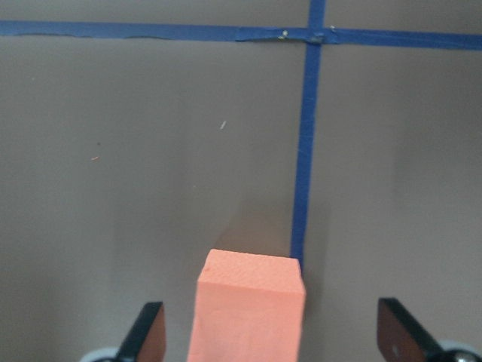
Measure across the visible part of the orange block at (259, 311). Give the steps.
Real size ≈ 5.4 cm
Endpoints: (195, 304), (302, 317)
Apparent size = √((302 - 195)² + (317 - 304)²) = 108 px
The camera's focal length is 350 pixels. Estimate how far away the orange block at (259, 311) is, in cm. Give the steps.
Distance = focal length · real size / apparent size = 350 · 5.4 / 108 = 17.5 cm
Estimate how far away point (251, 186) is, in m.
0.231
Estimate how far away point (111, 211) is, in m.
0.234
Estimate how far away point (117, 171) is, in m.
0.231
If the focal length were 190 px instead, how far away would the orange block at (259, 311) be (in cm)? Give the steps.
Distance = focal length · real size / apparent size = 190 · 5.4 / 108 = 9.5 cm
